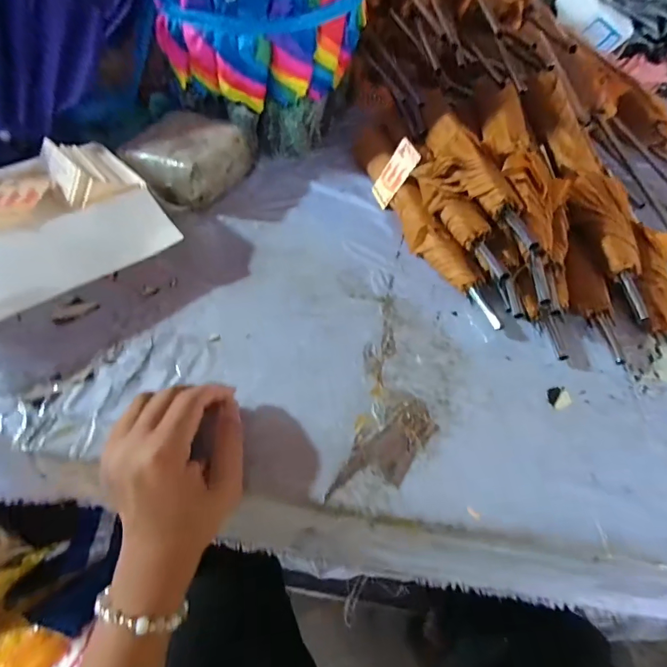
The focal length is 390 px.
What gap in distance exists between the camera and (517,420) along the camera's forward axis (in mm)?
310

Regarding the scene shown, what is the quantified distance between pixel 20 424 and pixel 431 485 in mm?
300

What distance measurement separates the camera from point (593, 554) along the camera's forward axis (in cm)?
25.9

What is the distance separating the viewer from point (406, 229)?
1.464 feet

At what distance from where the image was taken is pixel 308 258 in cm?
42.0

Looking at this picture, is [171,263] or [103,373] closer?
[103,373]

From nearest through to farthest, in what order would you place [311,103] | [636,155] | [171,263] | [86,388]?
1. [86,388]
2. [171,263]
3. [311,103]
4. [636,155]

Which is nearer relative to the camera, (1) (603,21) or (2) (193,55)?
(2) (193,55)

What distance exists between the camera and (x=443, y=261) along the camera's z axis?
40.7 cm

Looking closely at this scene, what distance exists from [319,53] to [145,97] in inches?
10.20

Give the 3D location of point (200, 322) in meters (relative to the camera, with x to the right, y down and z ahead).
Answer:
(-0.120, -0.010, 0.355)

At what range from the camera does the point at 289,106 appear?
481 millimetres

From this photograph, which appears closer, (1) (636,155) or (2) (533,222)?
(2) (533,222)

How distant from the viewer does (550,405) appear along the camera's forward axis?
325 millimetres

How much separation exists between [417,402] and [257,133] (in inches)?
16.90

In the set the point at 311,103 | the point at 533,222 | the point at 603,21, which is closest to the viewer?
the point at 533,222

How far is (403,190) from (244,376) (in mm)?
292

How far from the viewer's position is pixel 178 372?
322mm

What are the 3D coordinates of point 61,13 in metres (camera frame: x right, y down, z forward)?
(-0.306, -0.360, 0.440)

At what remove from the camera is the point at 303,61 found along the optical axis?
1.480 feet

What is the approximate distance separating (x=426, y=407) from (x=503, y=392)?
6.8 centimetres

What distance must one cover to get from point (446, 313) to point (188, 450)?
0.856 feet

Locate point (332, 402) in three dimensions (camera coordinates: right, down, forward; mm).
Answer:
(-1, 55, 315)
